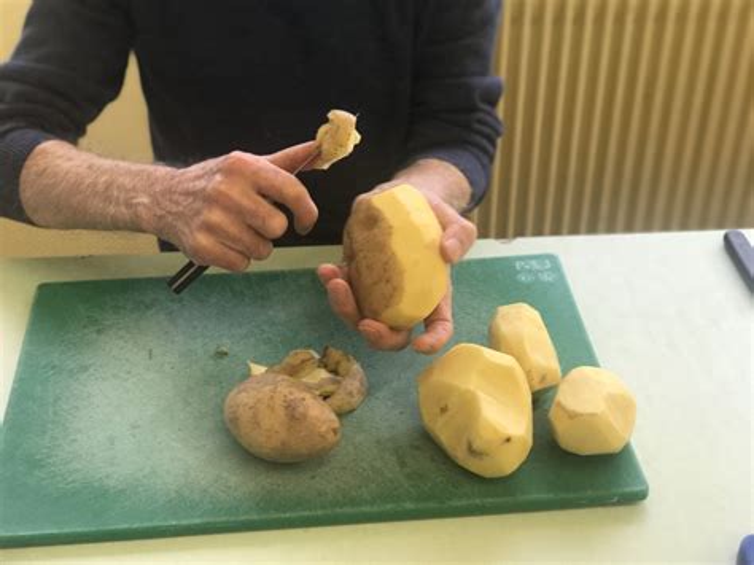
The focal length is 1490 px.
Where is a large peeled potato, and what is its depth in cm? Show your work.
Position in the image: (395, 257)
Edge pixels: (387, 190), (403, 327)
Size in pixels = √((403 − 387)² + (327 − 190)²) = 138 px
True size ≈ 11.3 cm
Distance = focal length × true size / size in pixels = 1490 × 11.3 / 138 = 122.0 cm
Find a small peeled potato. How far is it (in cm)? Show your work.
Position in the image: (478, 409)
Edge pixels: (449, 350), (509, 473)
Size in pixels = √((509 − 449)² + (473 − 350)²) = 137 px
True size ≈ 10.9 cm
Distance = focal length × true size / size in pixels = 1490 × 10.9 / 137 = 118.5 cm
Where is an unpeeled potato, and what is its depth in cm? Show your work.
Position in the image: (280, 419)
Edge pixels: (226, 400), (338, 440)
Size in pixels = √((338 − 226)² + (440 − 400)²) = 119 px
True size ≈ 9.4 cm
Distance = focal length × true size / size in pixels = 1490 × 9.4 / 119 = 117.7 cm
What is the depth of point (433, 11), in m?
1.496
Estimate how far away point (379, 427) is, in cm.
123.8
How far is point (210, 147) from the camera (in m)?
1.582
